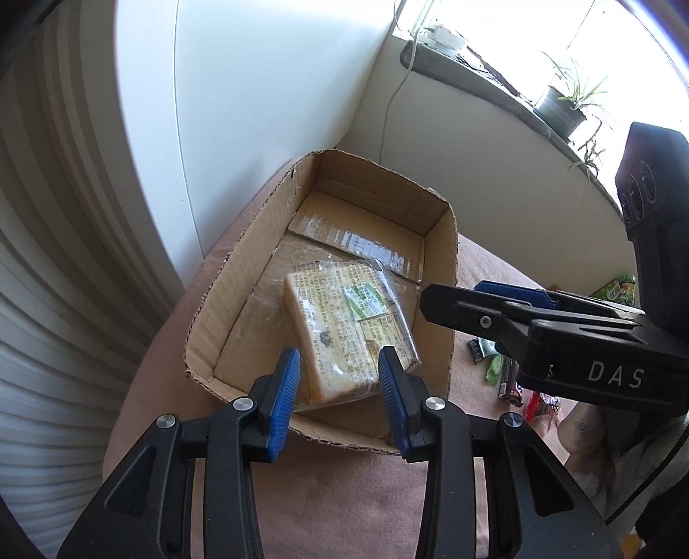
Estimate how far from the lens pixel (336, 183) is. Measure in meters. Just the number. 0.29
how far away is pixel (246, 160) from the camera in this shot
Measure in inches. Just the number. 9
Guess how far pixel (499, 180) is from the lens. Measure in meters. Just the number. 0.60
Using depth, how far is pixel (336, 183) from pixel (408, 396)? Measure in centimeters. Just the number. 27
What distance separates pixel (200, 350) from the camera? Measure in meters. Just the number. 0.15
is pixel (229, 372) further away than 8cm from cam Yes.
